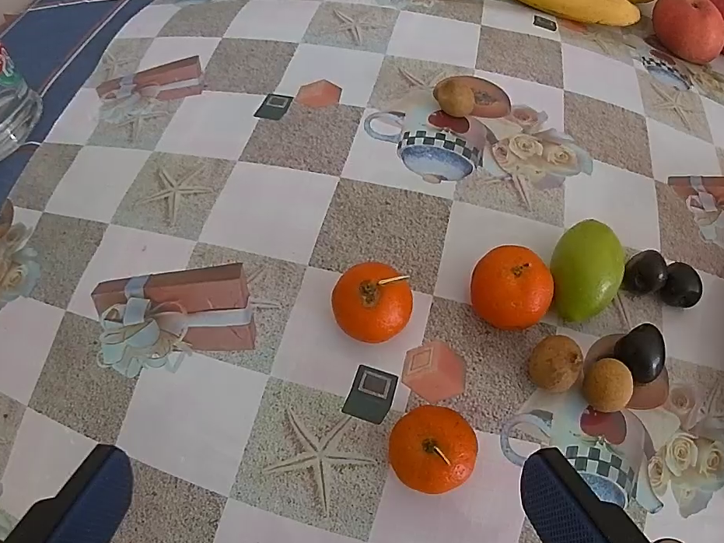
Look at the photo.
Camera's view: is rightward or leftward the way to push the tangerine at <372, 310> so it ends up touching the orange at <510, 285>? -> Rightward.
An arrow in the image starts at the orange at <510, 285> and ends at the tangerine at <372, 310>. Ignoring vertical movement, which way does it point, right or left? -> Left.
